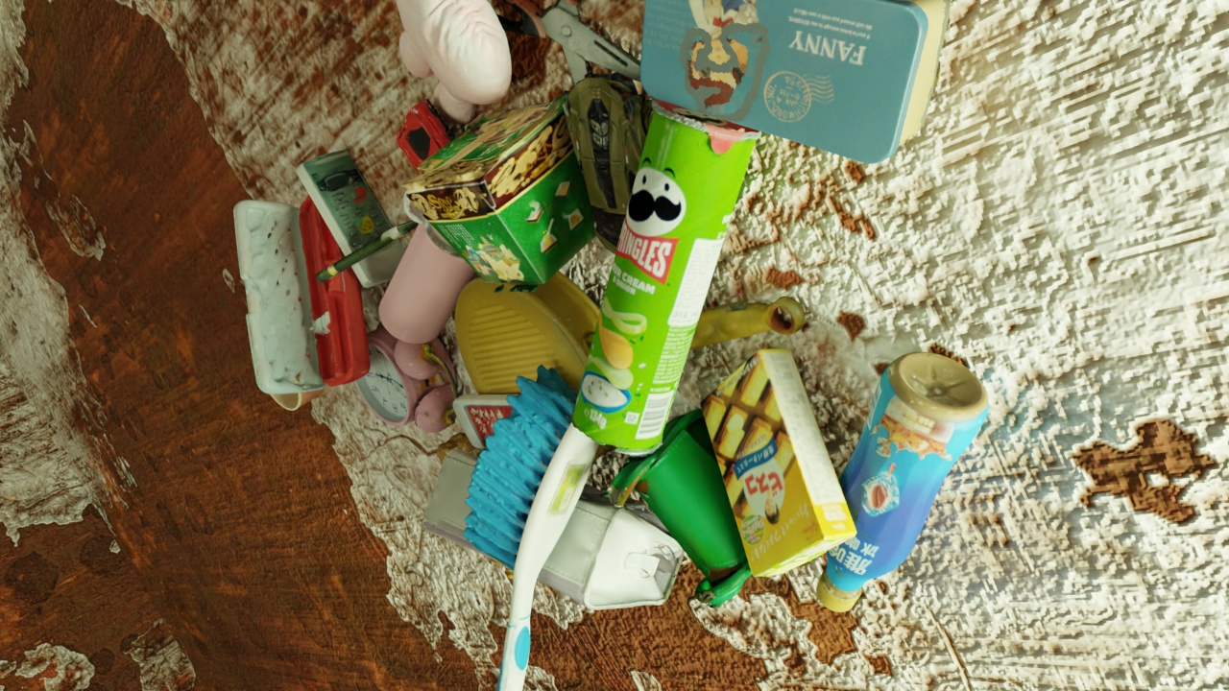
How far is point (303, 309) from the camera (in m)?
0.838
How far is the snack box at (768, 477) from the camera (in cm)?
62.2
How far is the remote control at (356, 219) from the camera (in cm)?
86.3
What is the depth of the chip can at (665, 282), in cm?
59.7
